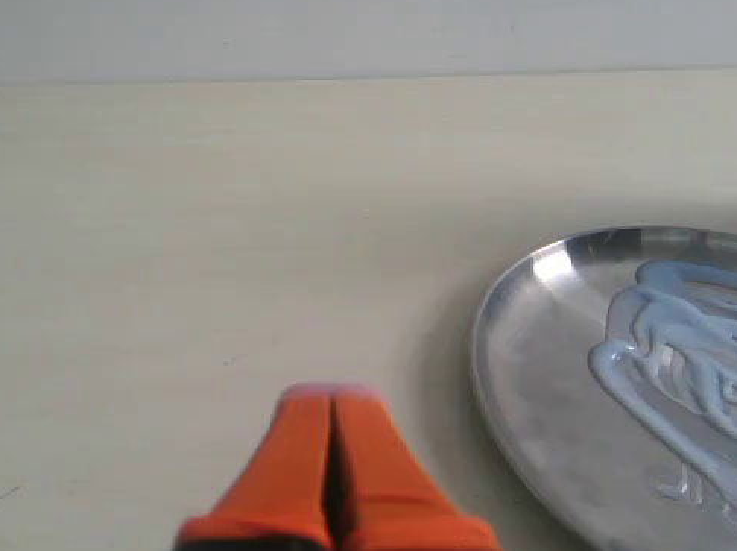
Of pixel (722,220) and pixel (202,304), the one farther from the camera is pixel (722,220).
Of the two, pixel (142,59) and pixel (11,195), the farther is pixel (142,59).
The distance from the camera to pixel (213,29) is 61.0 cm.
Measured from the camera, pixel (47,289) is 40.5 cm away.
Seen from the camera, pixel (303,287) lies at a depth of 41.6 cm.
Measured point to point, pixel (303,287) and pixel (47,289) are 14.0 cm apart.
From pixel (213,29) to pixel (142,59) it is 6.6 cm.
